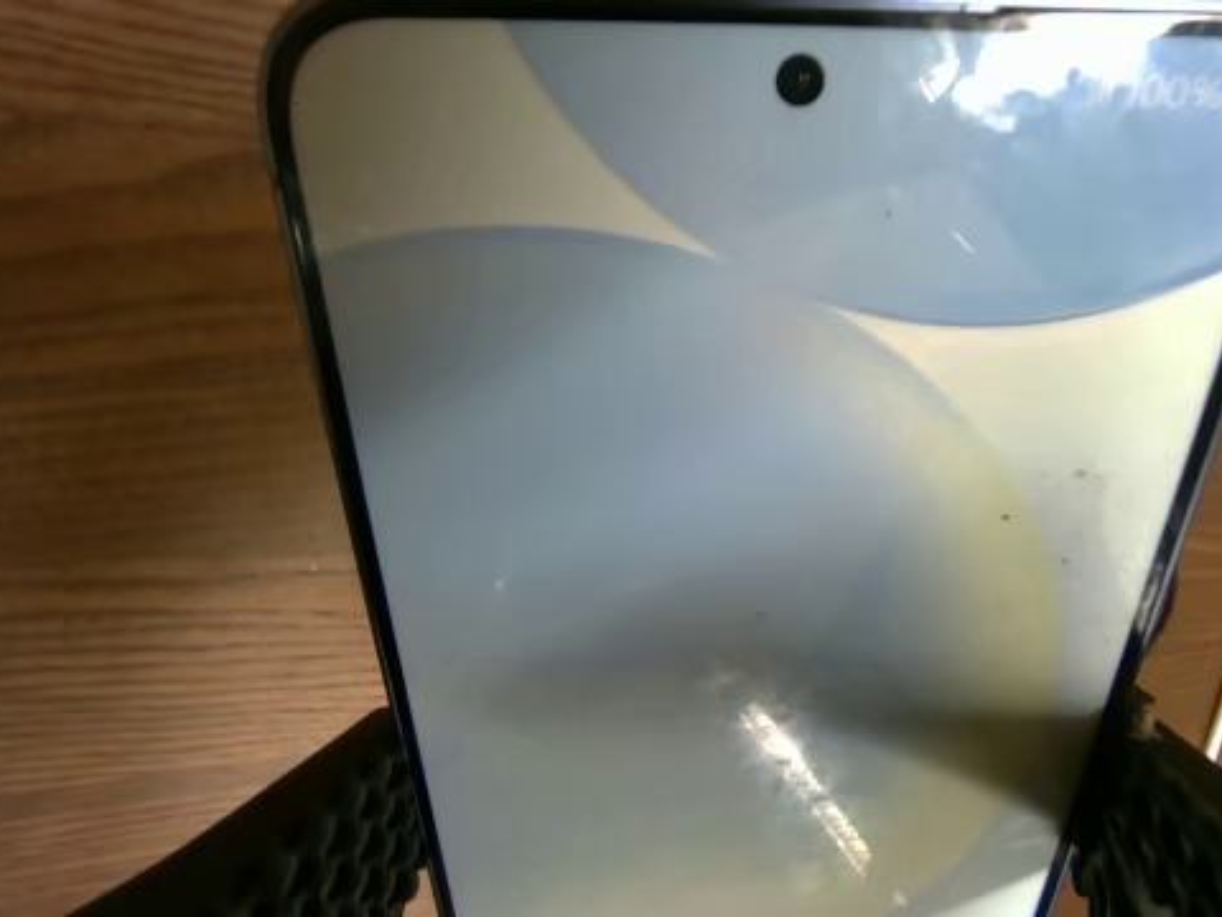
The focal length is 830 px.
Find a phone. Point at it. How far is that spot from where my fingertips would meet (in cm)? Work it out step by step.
Where the fingertips would meet: at (710, 753), depth: about 9.5 cm
Phone: at (785, 278), depth: about 6.2 cm
Ahead = object depth - fingertip depth = 6.2 - 9.5 = -3.3 cm
Right of the fingertips: about 0.6 cm
Down from the fingertips: about -4.7 cm
Total distance = sqrt(ahead^2 + right^2 + down^2) = sqrt((-3.3)^2 + 0.6^2 + (-4.7)^2) = 5.8 cm
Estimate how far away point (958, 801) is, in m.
0.090
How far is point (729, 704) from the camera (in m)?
0.084
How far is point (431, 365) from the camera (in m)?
0.066
